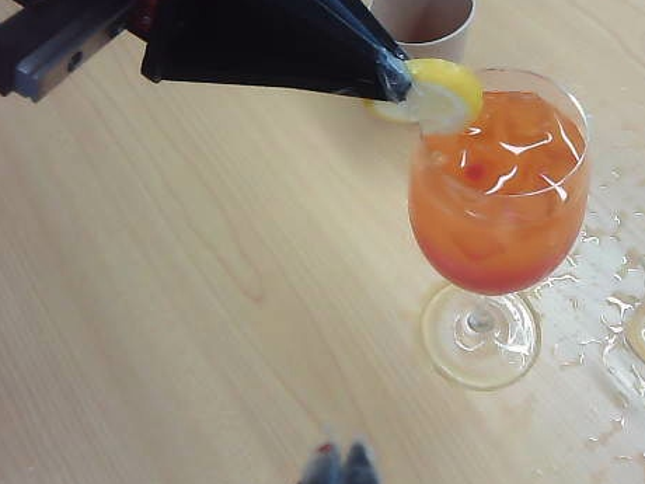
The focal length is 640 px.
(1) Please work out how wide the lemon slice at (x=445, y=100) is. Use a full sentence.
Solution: The width across the lemon slice at (x=445, y=100) works out to 2.8 centimetres.
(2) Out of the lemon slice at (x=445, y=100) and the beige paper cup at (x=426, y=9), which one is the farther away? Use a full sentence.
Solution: From the camera's viewpoint, the farther of the lemon slice at (x=445, y=100) and the beige paper cup at (x=426, y=9) is the beige paper cup.
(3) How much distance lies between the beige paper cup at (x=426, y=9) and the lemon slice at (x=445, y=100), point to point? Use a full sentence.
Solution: The distance of the beige paper cup at (x=426, y=9) from the lemon slice at (x=445, y=100) is about 27.7 centimetres.
